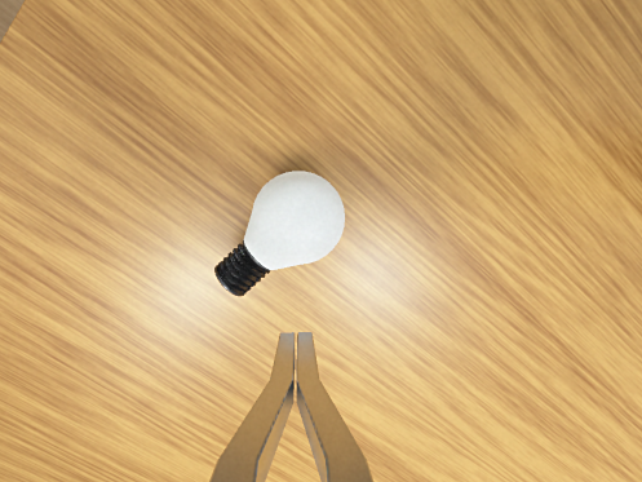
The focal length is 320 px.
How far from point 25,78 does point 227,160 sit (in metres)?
0.123

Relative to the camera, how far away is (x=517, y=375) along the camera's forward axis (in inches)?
10.57

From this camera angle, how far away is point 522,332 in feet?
0.845

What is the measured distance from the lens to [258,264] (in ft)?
0.588

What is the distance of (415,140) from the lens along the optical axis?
209mm

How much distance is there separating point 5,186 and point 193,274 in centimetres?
12.7

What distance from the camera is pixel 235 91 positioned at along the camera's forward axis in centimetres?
19.0

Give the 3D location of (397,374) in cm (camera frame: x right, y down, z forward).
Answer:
(6.0, 10.7, 25.7)

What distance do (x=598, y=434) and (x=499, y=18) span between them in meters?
0.351

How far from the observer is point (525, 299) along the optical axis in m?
0.249

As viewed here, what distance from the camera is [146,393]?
0.240m

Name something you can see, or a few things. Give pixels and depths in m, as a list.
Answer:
- bulb [284,230]: 0.161 m

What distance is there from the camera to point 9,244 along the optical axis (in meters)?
0.200

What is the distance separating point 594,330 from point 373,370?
0.179 m

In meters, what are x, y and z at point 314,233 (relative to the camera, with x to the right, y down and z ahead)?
(-0.004, -0.004, 0.163)
